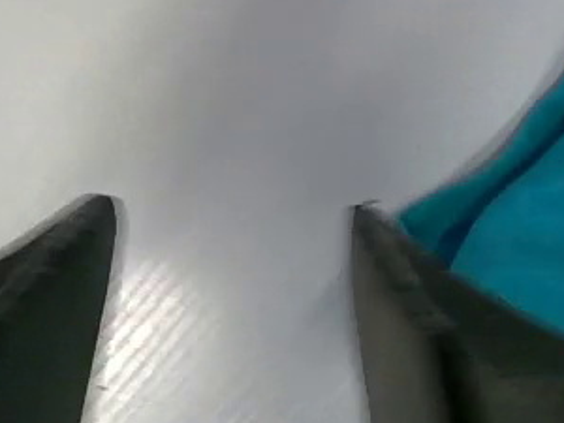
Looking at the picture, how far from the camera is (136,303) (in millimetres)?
243

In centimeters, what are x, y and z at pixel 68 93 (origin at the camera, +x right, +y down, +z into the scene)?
(-6.8, -3.8, 23.4)

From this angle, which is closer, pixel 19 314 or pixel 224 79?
pixel 19 314

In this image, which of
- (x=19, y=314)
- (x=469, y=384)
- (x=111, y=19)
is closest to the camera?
(x=469, y=384)

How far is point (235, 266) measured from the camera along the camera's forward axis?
243mm

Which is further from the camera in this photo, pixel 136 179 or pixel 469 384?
pixel 136 179

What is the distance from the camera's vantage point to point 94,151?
236mm

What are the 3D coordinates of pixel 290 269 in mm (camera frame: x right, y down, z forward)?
(3, 19, 244)

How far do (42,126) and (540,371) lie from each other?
0.20m

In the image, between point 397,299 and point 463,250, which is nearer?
point 397,299

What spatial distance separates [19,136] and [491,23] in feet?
0.52

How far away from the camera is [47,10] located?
0.756ft

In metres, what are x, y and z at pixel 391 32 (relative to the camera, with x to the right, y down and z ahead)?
(0.036, -0.058, 0.236)

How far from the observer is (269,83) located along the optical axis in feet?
0.78

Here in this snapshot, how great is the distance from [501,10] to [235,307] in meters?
0.13

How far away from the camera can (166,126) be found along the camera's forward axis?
0.776 feet

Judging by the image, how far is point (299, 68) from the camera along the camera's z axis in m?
0.24

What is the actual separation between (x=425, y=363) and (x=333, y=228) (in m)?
0.16

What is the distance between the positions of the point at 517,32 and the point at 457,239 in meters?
0.07

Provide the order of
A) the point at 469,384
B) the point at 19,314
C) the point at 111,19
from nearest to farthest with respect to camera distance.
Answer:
the point at 469,384, the point at 19,314, the point at 111,19

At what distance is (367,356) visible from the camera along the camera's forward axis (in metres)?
0.13

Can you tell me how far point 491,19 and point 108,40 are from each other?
12.4cm

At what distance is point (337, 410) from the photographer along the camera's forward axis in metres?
0.25
